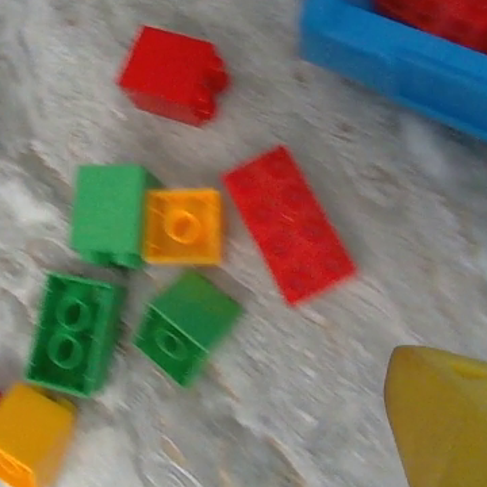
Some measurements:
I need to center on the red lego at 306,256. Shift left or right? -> right
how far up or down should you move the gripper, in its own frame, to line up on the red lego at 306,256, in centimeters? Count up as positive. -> -5.1
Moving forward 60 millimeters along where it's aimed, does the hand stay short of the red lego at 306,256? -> yes
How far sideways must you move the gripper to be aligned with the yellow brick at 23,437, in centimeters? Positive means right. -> -6.2
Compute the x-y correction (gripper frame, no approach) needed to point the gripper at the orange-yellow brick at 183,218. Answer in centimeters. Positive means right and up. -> [0.6, -4.5]
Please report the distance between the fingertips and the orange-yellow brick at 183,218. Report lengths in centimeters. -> 14.2
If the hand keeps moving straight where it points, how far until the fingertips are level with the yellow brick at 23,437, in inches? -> 3.3
